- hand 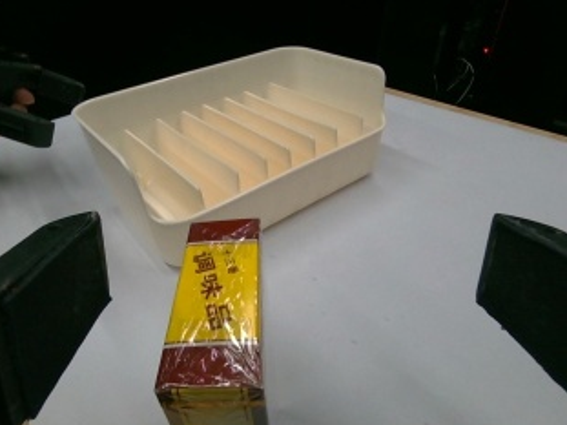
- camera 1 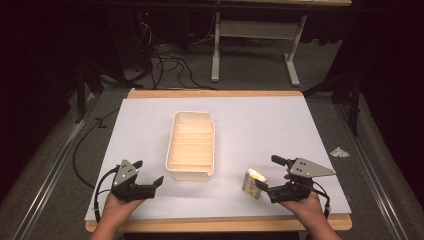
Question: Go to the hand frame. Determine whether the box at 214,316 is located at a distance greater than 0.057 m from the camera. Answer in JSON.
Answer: {"estimate": true}

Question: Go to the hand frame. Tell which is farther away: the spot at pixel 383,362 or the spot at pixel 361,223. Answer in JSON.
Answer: {"estimate": "spot at pixel 361,223"}

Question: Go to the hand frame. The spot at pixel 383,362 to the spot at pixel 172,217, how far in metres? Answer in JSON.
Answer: {"estimate_m": 0.191}

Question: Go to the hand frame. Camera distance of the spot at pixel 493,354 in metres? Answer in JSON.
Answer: {"estimate_m": 0.228}

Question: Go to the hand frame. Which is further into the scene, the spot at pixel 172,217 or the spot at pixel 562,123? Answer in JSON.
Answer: {"estimate": "spot at pixel 562,123"}

